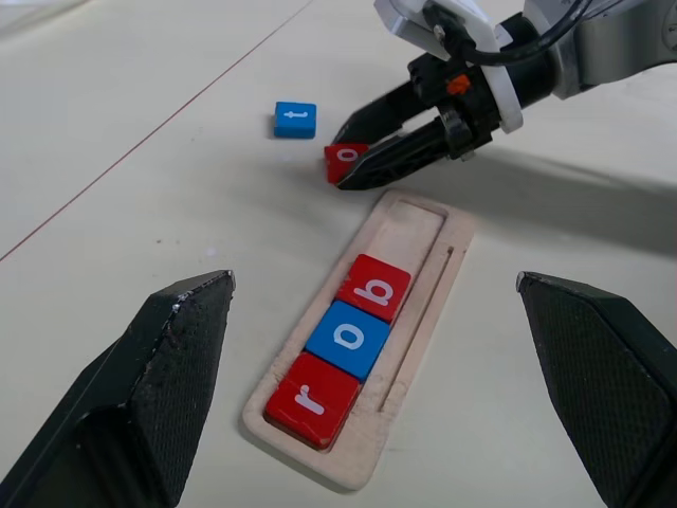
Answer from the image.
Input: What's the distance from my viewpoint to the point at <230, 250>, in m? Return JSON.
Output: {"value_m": 0.227}
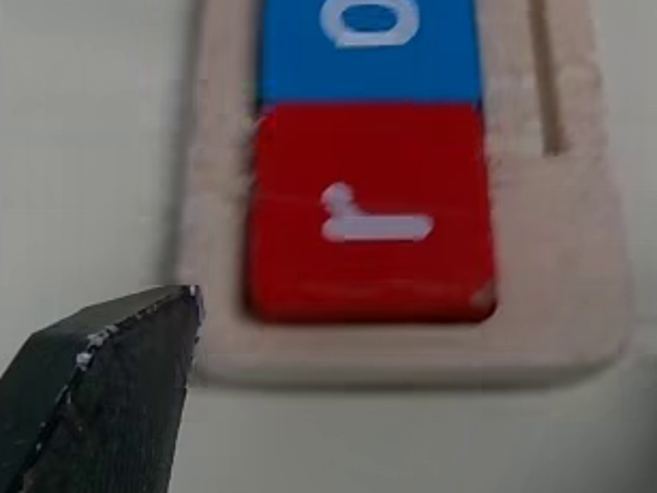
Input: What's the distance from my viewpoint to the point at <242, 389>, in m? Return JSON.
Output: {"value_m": 0.103}
